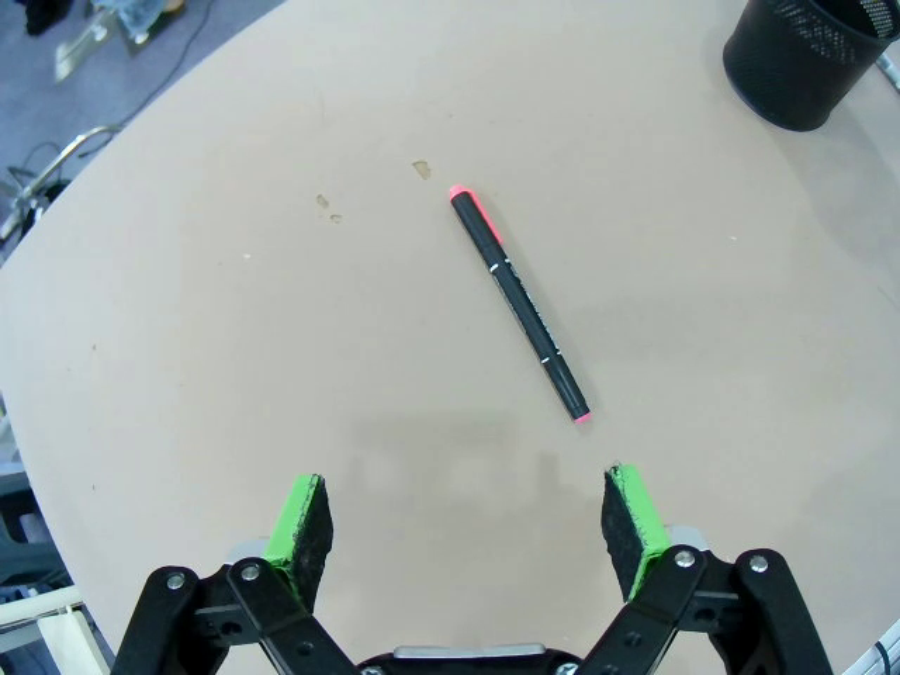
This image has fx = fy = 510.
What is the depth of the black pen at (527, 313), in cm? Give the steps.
Actual size ≈ 13.7 cm
Opposite edges: (455, 185), (586, 418)
Size in pixels = √((586 - 455)² + (418 - 185)²) = 267 px
Depth = focal length · actual size / size in pixels = 510 · 13.7 / 267 = 26.2 cm
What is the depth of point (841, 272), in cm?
22.5
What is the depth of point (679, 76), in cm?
25.1
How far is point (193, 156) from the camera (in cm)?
29.2
